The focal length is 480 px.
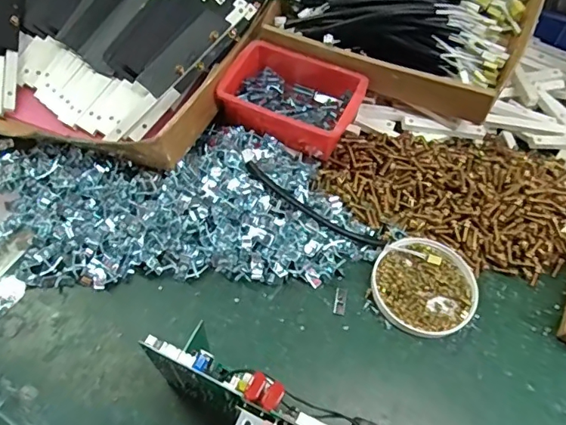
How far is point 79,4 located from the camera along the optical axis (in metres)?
0.590

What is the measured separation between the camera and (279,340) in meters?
0.447

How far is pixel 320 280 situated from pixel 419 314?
0.318ft

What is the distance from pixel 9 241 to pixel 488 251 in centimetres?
49.4

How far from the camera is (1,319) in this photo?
440 mm

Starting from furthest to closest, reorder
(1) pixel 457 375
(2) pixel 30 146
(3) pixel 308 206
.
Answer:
1. (2) pixel 30 146
2. (3) pixel 308 206
3. (1) pixel 457 375

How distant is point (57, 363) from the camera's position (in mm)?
424

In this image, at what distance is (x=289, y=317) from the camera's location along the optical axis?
459 millimetres

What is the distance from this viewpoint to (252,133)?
552mm

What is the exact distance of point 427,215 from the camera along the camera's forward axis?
1.676 feet

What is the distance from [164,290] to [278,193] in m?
0.150

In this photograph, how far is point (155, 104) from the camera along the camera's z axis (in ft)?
1.715

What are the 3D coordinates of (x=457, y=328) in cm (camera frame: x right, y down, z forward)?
(16.2, 10.8, 45.6)

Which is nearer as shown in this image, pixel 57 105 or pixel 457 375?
pixel 457 375

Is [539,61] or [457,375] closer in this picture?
[457,375]

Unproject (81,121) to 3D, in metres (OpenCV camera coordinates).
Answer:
(-0.233, -0.105, 0.545)

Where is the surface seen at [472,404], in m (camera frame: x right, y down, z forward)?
(0.165, 0.168, 0.429)

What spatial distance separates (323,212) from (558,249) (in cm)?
24.2

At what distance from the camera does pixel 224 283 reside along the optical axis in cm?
47.3

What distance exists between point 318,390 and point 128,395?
6.64 inches

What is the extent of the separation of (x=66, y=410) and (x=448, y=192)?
1.386ft

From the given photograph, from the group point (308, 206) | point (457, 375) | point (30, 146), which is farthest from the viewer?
point (30, 146)

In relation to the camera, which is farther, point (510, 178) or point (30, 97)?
point (30, 97)
